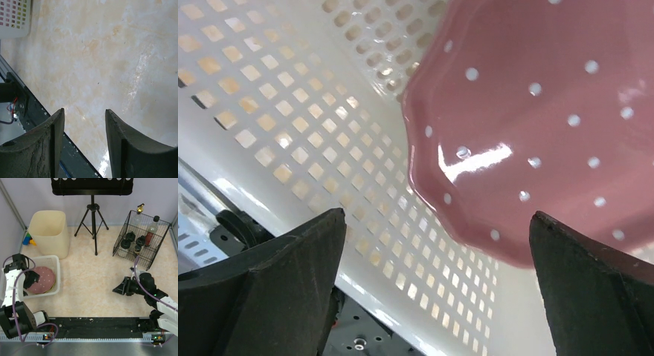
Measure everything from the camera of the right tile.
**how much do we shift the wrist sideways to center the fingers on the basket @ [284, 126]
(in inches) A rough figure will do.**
left 3 inches

